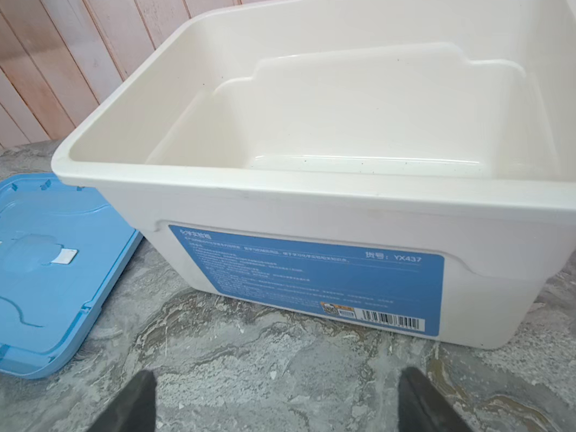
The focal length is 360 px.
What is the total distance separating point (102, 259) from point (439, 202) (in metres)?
0.382

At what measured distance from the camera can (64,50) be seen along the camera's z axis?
1.734ft

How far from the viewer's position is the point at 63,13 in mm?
489

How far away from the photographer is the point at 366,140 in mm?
398

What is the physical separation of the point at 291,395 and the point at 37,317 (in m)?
0.284

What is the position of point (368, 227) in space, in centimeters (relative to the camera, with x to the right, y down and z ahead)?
(4.0, 0.5, 18.7)

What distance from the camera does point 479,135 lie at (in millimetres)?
349

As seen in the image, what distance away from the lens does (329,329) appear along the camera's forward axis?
12.06 inches

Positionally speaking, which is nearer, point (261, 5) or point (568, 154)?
point (568, 154)

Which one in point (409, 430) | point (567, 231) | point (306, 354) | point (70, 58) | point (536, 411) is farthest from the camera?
point (70, 58)

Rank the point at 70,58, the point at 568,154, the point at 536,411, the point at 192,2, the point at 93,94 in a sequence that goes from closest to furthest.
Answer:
the point at 568,154
the point at 536,411
the point at 192,2
the point at 70,58
the point at 93,94

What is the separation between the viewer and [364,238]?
198mm

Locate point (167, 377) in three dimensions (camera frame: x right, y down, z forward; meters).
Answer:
(-0.102, 0.125, 0.313)

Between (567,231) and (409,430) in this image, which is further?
(567,231)

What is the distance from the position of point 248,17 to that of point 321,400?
32.3 cm

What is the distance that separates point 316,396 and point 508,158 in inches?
9.34

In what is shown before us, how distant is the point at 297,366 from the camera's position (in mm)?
295

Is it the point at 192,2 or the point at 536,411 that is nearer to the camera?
the point at 536,411

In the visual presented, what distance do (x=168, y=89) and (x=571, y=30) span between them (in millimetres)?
299

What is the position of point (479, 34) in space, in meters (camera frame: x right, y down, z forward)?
(0.159, -0.142, 0.295)

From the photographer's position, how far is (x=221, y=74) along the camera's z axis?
1.279ft

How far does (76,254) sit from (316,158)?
304 mm

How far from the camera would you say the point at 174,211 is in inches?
9.24
